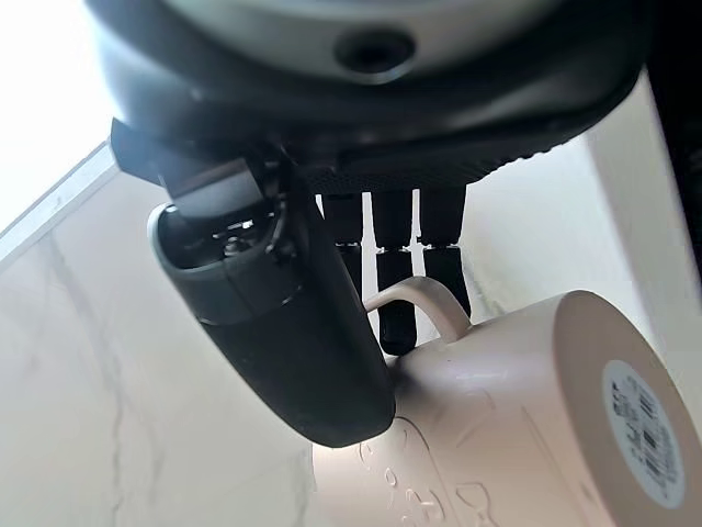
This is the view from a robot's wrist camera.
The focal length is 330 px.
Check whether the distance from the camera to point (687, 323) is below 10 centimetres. No
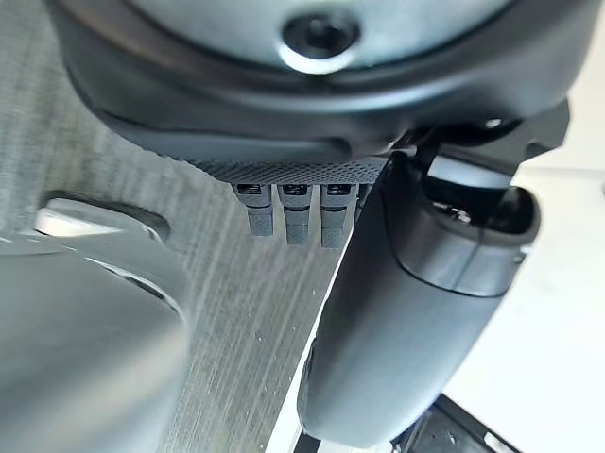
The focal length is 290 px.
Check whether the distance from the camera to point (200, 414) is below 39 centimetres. No
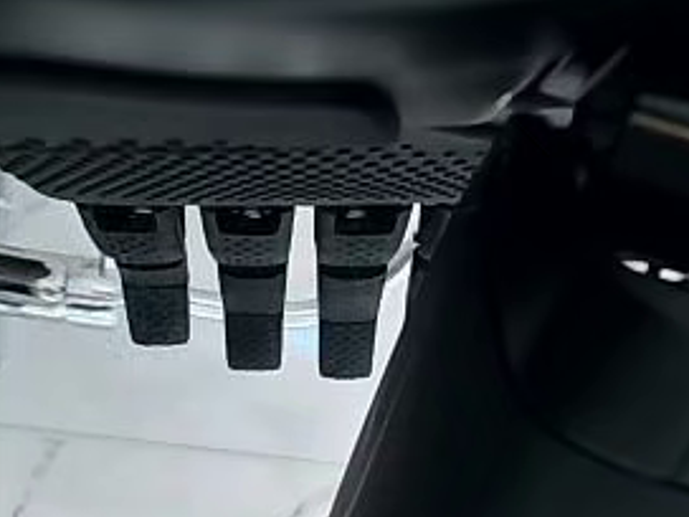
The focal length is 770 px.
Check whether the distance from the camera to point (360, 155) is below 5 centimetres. No
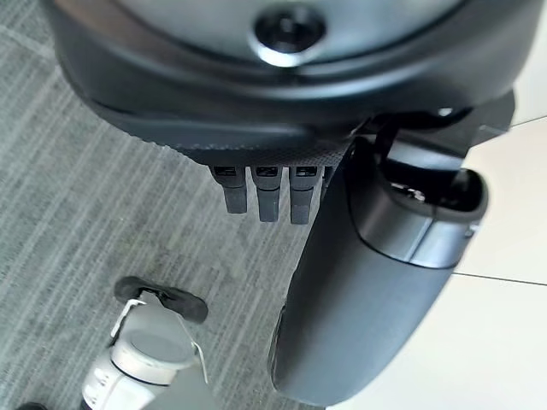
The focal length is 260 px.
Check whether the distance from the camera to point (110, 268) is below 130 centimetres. Yes
